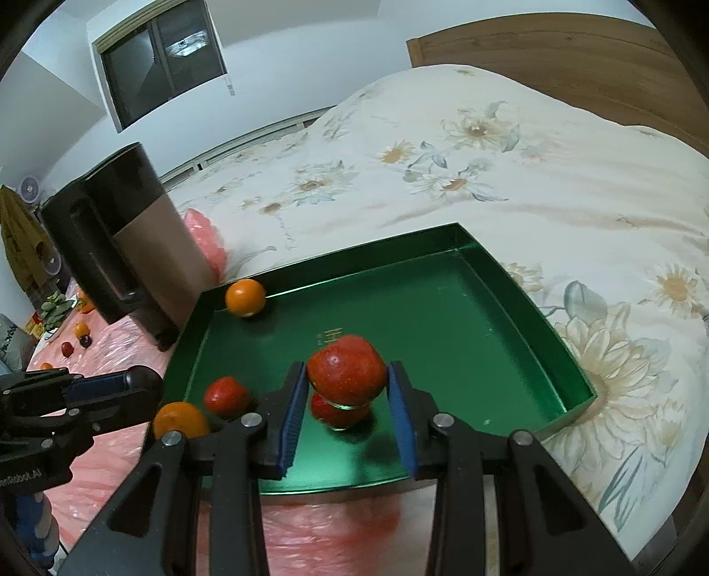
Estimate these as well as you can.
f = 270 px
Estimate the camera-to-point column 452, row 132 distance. Around 0.462 meters.
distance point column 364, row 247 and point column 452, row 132 Around 0.403 meters.
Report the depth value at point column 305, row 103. Around 1.552 meters.
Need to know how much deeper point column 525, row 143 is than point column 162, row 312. Around 0.094 meters.
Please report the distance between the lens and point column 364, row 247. Around 0.272 meters.
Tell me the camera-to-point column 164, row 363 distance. Around 0.249 meters.
